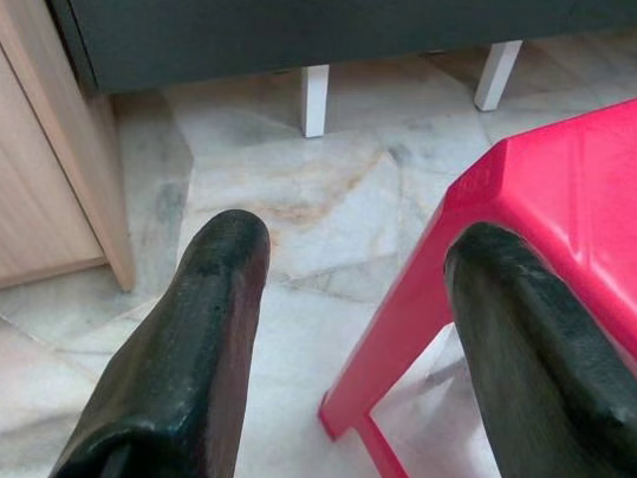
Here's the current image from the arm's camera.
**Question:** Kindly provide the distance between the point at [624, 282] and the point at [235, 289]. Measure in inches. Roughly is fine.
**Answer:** 8 in.

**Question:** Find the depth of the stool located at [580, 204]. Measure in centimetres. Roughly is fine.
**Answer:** 25 cm.

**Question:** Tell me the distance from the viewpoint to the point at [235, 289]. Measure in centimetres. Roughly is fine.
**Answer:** 8 cm.

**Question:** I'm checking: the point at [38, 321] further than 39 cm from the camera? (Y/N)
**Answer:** Y.

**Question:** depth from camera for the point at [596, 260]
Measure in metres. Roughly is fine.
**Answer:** 0.23 m.

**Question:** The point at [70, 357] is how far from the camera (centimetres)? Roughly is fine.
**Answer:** 66 cm.

